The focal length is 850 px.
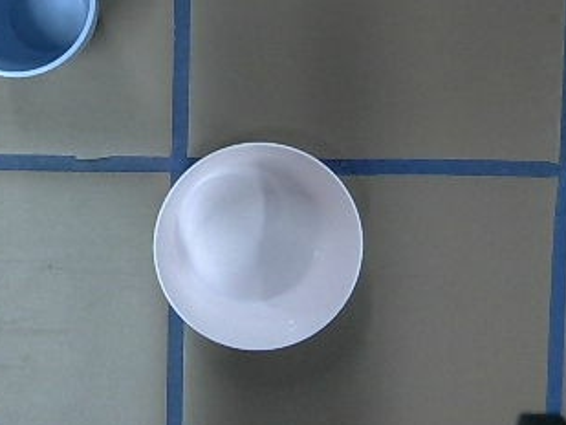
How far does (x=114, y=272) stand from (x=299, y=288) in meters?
0.12

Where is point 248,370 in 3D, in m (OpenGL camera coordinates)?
(-0.023, -0.099, -0.546)

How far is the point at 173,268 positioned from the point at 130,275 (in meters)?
0.04

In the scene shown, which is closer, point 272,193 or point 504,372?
point 272,193

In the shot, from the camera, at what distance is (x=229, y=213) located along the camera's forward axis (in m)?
0.53

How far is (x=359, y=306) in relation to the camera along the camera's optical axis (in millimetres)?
549

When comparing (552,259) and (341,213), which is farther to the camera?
(552,259)

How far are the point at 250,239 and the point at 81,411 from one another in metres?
0.15

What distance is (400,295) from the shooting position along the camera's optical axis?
552 millimetres

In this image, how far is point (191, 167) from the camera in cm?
48.4

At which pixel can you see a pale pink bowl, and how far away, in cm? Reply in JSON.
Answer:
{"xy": [257, 248], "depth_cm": 53.3}

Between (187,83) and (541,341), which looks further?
(541,341)

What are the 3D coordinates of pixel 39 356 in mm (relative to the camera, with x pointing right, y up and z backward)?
(-152, -90, -528)

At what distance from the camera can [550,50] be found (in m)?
0.54

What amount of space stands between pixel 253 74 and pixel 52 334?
20.5 centimetres

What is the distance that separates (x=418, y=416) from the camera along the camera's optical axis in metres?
0.56

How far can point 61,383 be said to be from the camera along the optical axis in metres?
0.53

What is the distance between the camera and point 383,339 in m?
0.56
